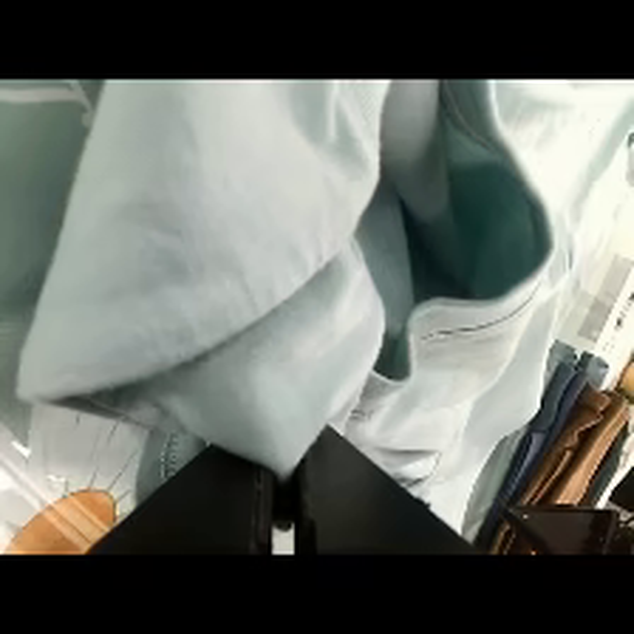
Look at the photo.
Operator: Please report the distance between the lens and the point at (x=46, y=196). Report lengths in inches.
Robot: The z-distance from the camera to the point at (x=46, y=196) is 5.6 in.
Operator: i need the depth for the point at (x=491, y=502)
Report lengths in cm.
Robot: Measured from the camera, the point at (x=491, y=502) is 70.1 cm away.
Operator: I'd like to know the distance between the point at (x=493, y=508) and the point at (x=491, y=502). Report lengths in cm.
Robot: As the crow flies, the point at (x=493, y=508) to the point at (x=491, y=502) is 0.9 cm.
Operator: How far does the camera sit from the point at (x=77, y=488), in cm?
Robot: The range from the camera to the point at (x=77, y=488) is 18.6 cm.
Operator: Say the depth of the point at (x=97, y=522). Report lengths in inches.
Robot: The point at (x=97, y=522) sits 7.8 in from the camera.
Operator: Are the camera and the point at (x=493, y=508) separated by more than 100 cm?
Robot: no
